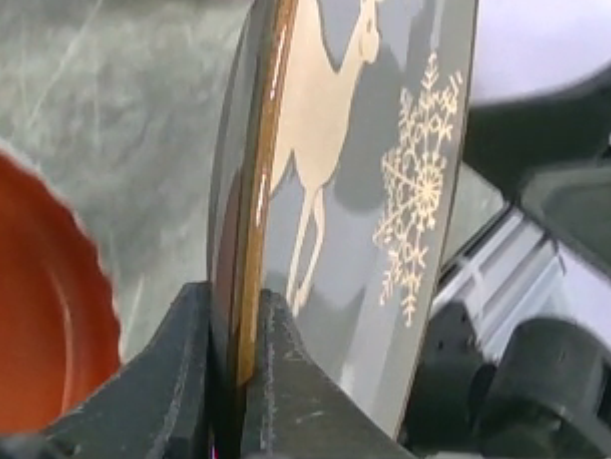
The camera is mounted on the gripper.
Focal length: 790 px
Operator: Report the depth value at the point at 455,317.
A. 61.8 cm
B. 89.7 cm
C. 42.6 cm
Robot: A.
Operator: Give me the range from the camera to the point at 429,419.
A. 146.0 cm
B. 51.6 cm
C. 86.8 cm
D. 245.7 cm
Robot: B.
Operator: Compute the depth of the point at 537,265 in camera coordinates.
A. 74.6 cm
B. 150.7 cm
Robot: A.
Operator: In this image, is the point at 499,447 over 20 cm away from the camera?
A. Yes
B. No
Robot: A.
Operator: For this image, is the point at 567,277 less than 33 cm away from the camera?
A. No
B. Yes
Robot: A.
